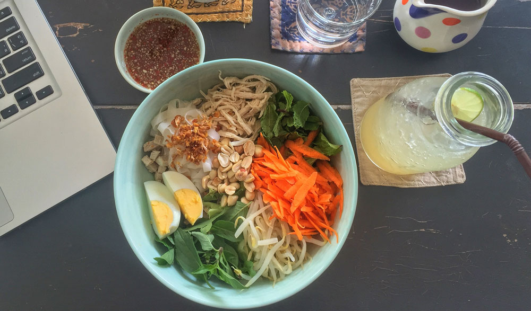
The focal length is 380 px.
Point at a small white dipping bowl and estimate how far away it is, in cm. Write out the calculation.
Location: (143, 19)
Edges: (114, 57), (187, 16)
Apparent size = sqrt((187 - 114)^2 + (57 - 16)^2) = 84 px
Real size: about 7.6 cm
Depth = focal length * real size / apparent size = 380 * 7.6 / 84 = 34.4 cm
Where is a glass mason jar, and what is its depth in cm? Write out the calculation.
Location: (431, 124)
Edges: (362, 146), (510, 98)
Apparent size = sqrt((510 - 362)^2 + (146 - 98)^2) = 156 px
Real size: about 11.6 cm
Depth = focal length * real size / apparent size = 380 * 11.6 / 156 = 28.3 cm
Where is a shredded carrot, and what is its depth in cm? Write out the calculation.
Location: (299, 188)
Edges: (259, 137), (337, 240)
Apparent size = sqrt((337 - 259)^2 + (240 - 137)^2) = 129 px
Real size: about 10.5 cm
Depth = focal length * real size / apparent size = 380 * 10.5 / 129 = 30.9 cm
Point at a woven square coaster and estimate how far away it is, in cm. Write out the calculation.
Location: (366, 167)
Edges: (357, 79), (418, 187)
Apparent size = sqrt((418 - 357)^2 + (187 - 79)^2) = 124 px
Real size: about 11.8 cm
Depth = focal length * real size / apparent size = 380 * 11.8 / 124 = 36.2 cm
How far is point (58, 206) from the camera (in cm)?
35.6
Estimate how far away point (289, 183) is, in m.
0.307
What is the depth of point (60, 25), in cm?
36.7
